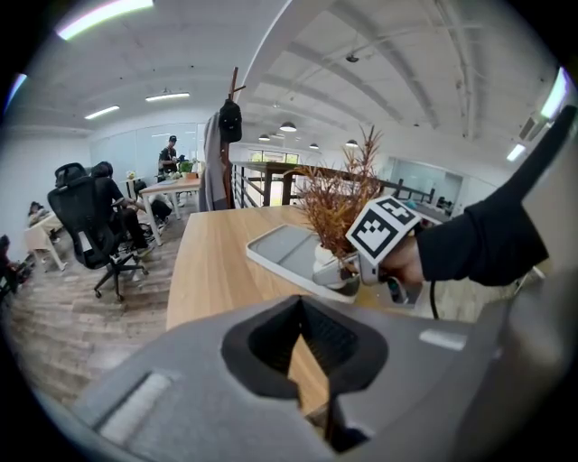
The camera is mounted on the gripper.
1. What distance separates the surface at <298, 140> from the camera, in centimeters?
518.7 cm
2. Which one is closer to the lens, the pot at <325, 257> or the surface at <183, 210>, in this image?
the pot at <325, 257>
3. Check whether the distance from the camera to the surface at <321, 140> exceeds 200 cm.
yes
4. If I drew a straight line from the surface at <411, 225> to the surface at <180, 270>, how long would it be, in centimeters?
44.8 cm
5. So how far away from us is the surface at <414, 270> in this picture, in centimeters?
13.6 cm
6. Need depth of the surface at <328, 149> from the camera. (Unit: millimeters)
5351 mm
